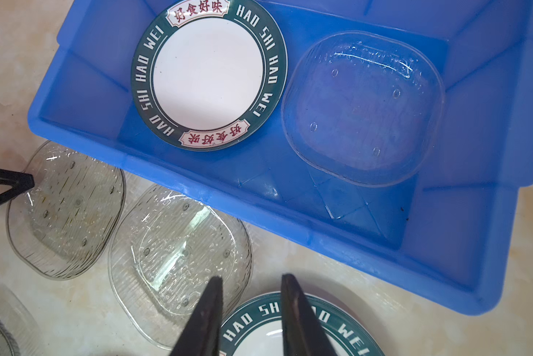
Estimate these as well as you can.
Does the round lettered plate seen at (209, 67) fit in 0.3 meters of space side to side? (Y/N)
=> Y
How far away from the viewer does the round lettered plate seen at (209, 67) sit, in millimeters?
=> 287 millimeters
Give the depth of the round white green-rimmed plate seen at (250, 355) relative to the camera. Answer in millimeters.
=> 235 millimeters
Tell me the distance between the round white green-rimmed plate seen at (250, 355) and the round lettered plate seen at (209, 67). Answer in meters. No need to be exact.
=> 0.29 meters
